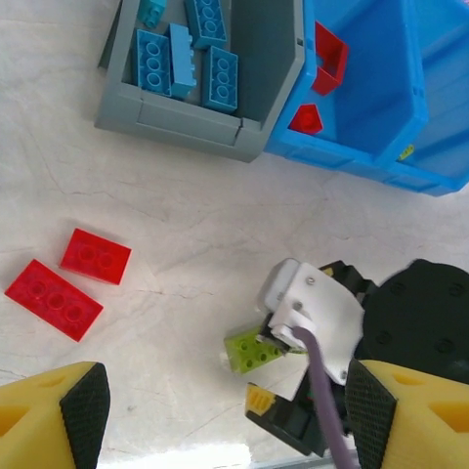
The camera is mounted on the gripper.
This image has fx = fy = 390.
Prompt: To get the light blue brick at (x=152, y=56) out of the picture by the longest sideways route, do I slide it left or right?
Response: right

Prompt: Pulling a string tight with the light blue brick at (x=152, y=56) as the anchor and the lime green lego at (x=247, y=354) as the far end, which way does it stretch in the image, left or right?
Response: right

